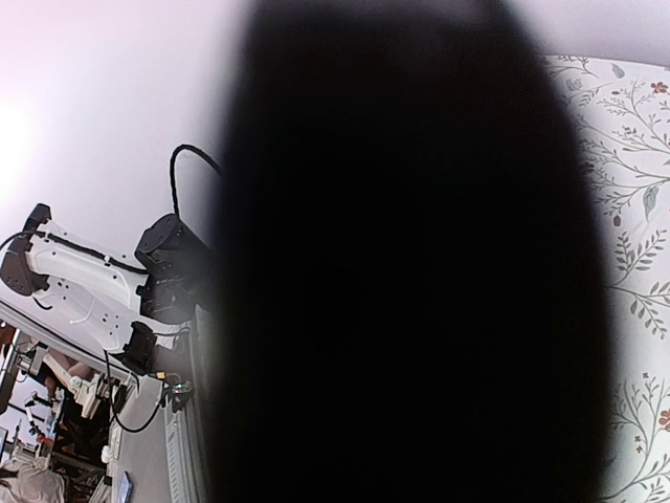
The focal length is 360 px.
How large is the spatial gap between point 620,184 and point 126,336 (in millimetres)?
701

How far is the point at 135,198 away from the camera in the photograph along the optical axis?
0.660 meters

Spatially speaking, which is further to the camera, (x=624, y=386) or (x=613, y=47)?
(x=613, y=47)

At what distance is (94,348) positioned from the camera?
78.0 centimetres

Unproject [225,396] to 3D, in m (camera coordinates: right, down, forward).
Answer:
(-0.166, 0.218, 0.485)

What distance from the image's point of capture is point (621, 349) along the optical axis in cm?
17.7

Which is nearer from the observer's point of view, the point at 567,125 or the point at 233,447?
the point at 567,125

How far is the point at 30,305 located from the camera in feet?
2.174

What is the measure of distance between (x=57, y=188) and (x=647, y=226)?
0.923 metres

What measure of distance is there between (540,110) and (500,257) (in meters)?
0.179

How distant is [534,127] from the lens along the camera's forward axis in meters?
0.320

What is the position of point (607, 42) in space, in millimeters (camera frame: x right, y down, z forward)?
(299, -229, 268)

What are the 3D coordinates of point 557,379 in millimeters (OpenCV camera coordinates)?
(150, 88, 200)

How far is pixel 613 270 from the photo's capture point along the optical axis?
0.204 m

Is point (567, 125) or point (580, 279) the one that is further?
point (567, 125)

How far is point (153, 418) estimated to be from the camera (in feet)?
2.150

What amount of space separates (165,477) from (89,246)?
16.72 inches

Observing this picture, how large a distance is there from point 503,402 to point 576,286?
10.1 cm

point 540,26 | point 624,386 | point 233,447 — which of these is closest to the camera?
point 624,386

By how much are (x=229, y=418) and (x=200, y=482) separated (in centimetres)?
11.9

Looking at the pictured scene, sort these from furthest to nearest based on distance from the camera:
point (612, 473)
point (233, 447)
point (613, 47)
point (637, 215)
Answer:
point (233, 447)
point (613, 47)
point (637, 215)
point (612, 473)

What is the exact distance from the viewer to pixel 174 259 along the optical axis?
1.156 ft

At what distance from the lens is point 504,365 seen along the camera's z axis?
0.236m
